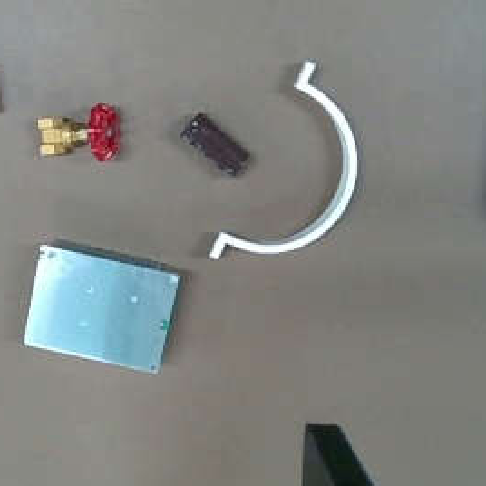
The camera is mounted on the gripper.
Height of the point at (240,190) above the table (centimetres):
0.0
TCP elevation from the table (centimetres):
51.3
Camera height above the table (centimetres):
66.6
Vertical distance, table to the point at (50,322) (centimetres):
3.3
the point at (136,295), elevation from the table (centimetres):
3.5
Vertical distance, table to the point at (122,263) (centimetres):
3.3
